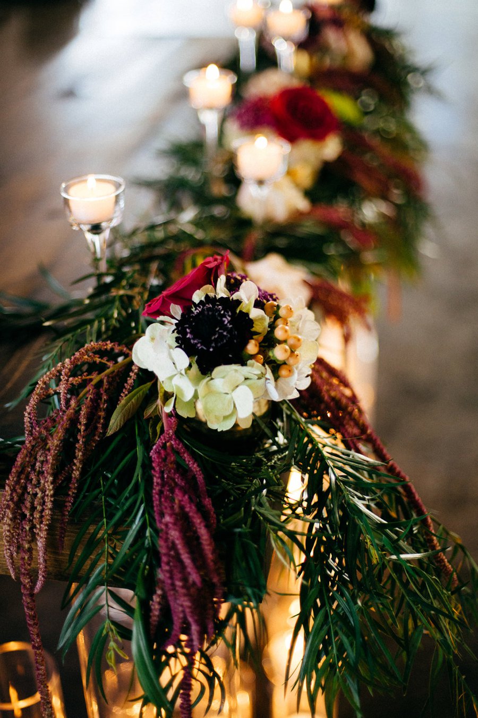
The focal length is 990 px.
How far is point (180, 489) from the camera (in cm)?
86.7
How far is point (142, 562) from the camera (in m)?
0.859
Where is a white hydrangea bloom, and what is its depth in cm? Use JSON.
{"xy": [167, 366], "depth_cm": 90.4}
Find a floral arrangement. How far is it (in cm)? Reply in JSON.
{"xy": [225, 345], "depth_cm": 89.6}
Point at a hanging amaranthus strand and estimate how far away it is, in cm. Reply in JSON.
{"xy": [357, 433], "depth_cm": 102.5}
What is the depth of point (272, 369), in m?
0.926
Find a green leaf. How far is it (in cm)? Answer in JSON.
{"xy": [147, 664], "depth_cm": 81.5}
